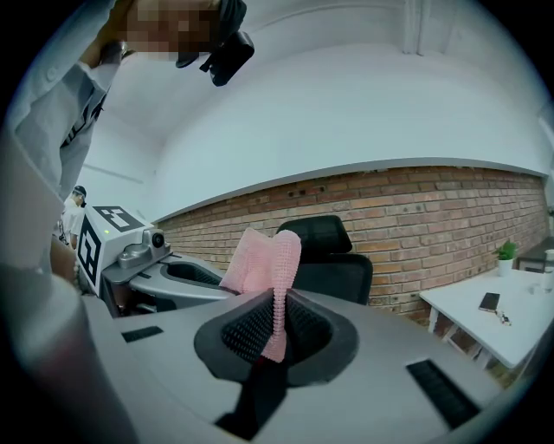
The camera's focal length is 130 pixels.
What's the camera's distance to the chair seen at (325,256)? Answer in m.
About 0.634 m.
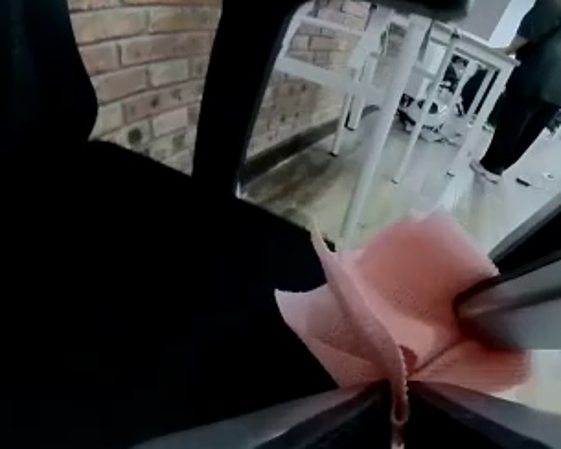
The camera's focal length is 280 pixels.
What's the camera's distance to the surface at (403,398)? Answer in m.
About 0.088 m.
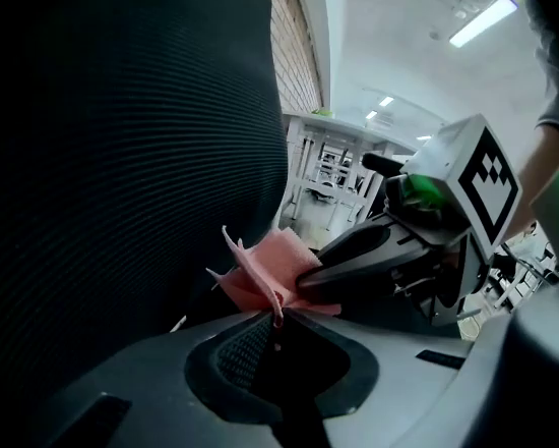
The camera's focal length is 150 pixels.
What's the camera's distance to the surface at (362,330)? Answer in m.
About 0.061 m.
